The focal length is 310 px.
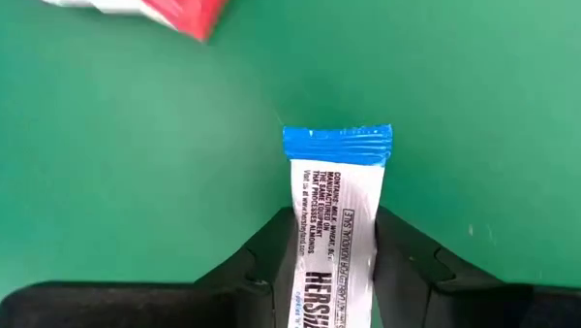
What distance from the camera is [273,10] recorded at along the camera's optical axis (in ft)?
0.401

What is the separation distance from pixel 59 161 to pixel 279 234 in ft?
0.364

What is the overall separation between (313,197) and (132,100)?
0.288 feet

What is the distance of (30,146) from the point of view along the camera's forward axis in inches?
5.24

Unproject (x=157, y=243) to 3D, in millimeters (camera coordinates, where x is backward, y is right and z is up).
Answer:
(-135, -58, -34)

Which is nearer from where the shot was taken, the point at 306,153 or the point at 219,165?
the point at 306,153

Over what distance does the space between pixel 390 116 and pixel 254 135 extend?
0.055 metres

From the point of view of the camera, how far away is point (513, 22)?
118 millimetres

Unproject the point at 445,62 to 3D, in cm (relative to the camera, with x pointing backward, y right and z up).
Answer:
(-12.1, 6.0, 3.9)

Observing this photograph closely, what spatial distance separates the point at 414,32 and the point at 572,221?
0.099m

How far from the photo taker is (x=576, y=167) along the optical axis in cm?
12.3

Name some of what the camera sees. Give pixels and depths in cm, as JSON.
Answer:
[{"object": "blue-and-white candy bar", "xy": [334, 224], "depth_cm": 9.5}, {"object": "red wrapper", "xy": [171, 6], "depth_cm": 11.1}]

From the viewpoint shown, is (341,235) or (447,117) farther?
(447,117)

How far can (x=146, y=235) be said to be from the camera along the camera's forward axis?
0.135m

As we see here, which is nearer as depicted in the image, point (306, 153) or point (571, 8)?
point (306, 153)

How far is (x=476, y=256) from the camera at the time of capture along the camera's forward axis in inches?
5.04

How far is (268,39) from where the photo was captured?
0.123 metres

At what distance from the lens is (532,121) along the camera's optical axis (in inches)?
4.80
